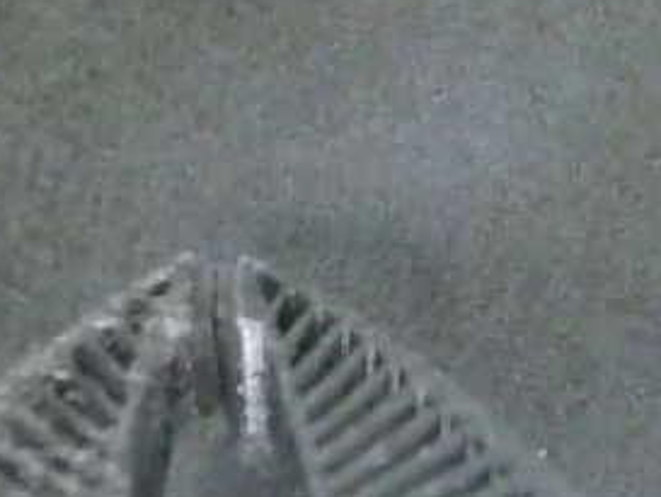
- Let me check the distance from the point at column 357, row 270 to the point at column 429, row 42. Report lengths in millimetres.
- roughly 36 millimetres
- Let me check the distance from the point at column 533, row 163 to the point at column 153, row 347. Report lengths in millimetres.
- roughly 76 millimetres
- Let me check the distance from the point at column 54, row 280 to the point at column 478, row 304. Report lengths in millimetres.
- roughly 60 millimetres
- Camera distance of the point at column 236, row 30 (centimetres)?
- roughly 15.7 centimetres
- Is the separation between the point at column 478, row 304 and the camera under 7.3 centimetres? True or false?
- false
